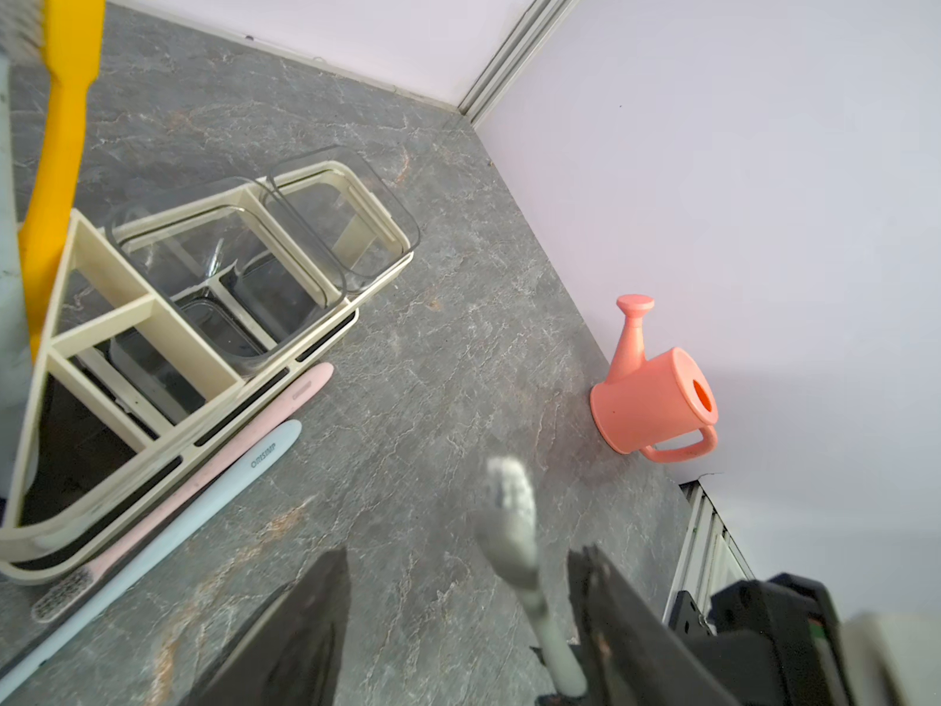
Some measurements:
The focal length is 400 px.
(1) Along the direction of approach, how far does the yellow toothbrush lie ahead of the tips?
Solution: 6.0 centimeters
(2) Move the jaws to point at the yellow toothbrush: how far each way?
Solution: 9.8 centimeters to the left, 10.7 centimeters up
